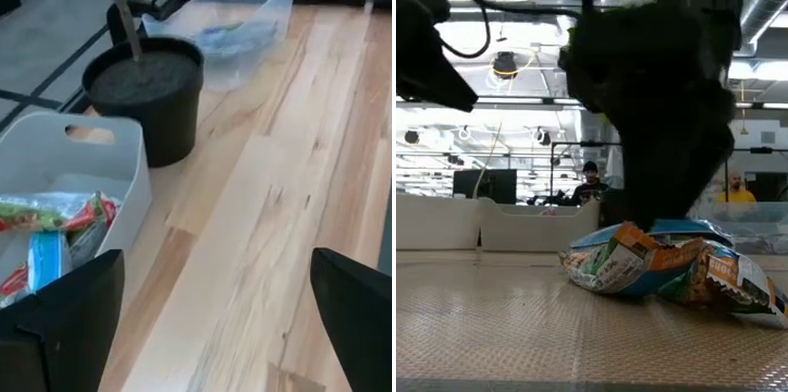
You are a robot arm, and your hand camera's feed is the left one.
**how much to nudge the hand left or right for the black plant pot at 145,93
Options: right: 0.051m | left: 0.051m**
left: 0.051m

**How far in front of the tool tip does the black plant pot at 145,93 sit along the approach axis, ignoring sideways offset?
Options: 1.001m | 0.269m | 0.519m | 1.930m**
0.269m

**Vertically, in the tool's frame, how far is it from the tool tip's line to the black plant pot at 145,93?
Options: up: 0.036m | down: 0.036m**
up: 0.036m

